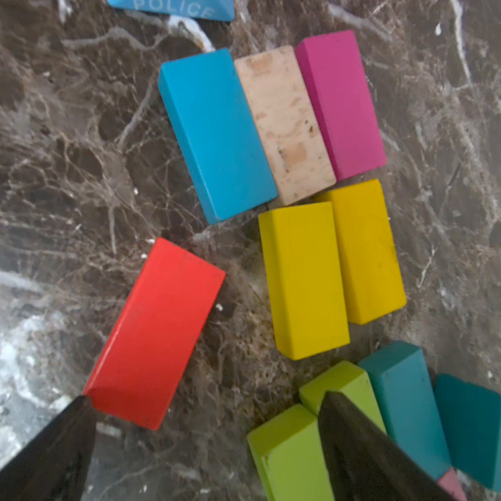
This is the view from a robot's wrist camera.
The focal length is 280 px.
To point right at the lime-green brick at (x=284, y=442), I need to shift 3.0 centimetres to the right and 3.1 centimetres down.
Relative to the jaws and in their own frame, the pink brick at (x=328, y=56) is 5.2 centimetres to the right, 10.4 centimetres up and 8.7 centimetres forward.
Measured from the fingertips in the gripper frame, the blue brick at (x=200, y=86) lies 0.5 centimetres to the left, 9.2 centimetres up and 6.2 centimetres forward.
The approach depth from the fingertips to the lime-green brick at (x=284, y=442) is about 0.8 centimetres.
